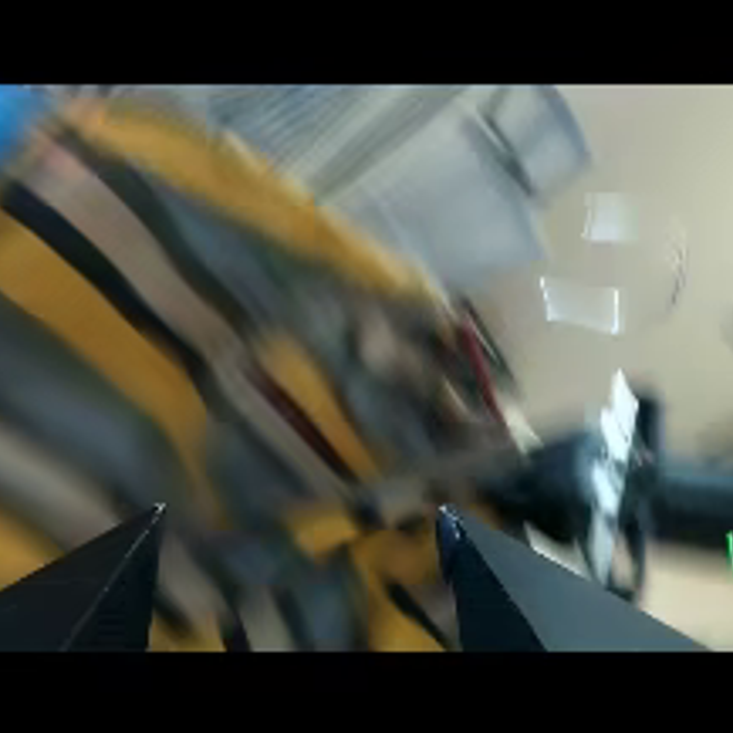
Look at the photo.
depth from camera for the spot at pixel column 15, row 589 About 0.110 metres.
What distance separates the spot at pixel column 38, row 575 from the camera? About 0.115 metres.
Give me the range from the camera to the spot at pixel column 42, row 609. About 0.108 metres.
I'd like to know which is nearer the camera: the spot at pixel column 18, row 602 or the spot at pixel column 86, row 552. The spot at pixel column 18, row 602.
